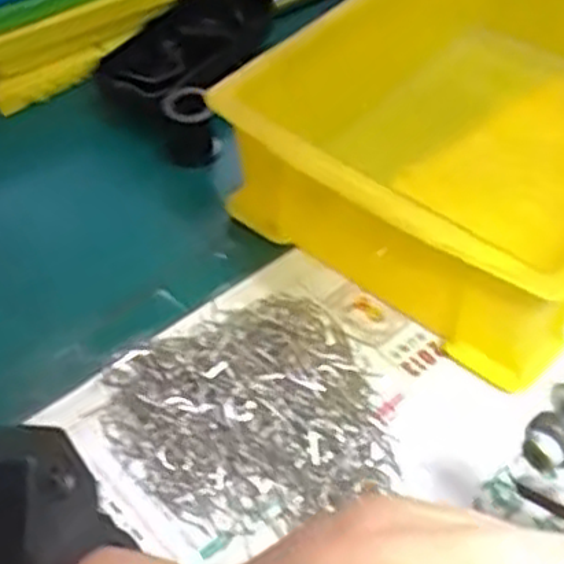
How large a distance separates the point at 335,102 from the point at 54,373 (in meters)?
0.199

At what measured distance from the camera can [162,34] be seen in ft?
1.671

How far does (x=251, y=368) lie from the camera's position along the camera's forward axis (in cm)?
36.5

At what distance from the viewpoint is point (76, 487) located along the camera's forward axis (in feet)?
0.715

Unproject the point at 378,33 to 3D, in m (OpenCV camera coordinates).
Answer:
(0.050, -0.129, 0.464)

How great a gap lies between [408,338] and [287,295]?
2.31 inches

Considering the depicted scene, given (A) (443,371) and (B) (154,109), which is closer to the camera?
(A) (443,371)

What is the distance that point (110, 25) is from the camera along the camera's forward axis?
1.650 feet

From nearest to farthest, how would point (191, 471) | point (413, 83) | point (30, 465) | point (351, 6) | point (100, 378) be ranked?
1. point (30, 465)
2. point (191, 471)
3. point (100, 378)
4. point (351, 6)
5. point (413, 83)

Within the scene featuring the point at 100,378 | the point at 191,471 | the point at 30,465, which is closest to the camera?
the point at 30,465

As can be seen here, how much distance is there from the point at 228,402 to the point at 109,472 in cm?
5.4

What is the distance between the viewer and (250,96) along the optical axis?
39.9 centimetres

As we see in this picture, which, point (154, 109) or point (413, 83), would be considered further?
point (413, 83)

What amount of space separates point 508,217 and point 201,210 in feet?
0.546

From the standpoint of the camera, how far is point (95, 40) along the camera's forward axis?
0.504 meters

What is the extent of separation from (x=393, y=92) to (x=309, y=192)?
0.455ft

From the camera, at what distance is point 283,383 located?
1.172 ft

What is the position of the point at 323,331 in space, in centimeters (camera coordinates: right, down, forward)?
(1.8, 2.2, 38.9)

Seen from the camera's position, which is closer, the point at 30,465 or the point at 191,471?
the point at 30,465

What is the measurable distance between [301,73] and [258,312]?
0.115 meters

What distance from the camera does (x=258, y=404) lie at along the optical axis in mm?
352

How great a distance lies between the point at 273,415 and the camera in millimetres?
350

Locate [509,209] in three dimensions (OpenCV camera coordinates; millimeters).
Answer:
(117, -37, 453)
